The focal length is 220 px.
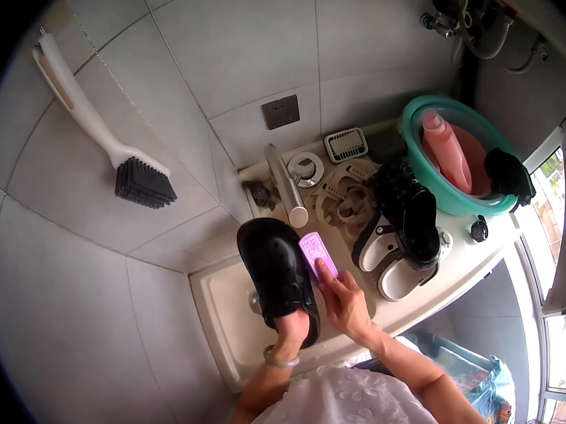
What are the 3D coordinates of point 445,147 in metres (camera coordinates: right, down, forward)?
(0.379, -0.162, 0.393)

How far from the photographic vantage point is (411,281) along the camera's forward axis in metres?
0.452

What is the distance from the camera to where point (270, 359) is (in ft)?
1.031

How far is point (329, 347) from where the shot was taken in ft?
1.492

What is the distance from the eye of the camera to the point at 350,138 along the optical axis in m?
0.618

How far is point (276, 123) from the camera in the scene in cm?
53.2

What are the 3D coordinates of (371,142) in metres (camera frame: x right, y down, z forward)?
(0.290, -0.235, 0.658)

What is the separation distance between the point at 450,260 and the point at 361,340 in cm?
38.1

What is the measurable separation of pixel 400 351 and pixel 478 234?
454mm

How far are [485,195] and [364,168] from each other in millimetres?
392

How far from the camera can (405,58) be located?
1.342ft

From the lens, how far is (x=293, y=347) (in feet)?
1.028

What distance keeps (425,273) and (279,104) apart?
21.93 inches

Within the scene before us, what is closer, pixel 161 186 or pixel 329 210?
pixel 161 186

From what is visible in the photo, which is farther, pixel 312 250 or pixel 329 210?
pixel 329 210

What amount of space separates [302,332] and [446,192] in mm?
451

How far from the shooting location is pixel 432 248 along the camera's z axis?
13.69 inches

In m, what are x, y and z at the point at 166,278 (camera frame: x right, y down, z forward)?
(-0.296, 0.161, 0.470)

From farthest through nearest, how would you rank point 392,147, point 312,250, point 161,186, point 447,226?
point 392,147, point 447,226, point 312,250, point 161,186

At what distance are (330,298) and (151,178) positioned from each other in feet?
1.046

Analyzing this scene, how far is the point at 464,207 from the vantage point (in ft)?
1.313

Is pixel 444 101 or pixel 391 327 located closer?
pixel 391 327

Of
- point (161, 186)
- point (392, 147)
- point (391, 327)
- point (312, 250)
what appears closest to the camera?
point (161, 186)
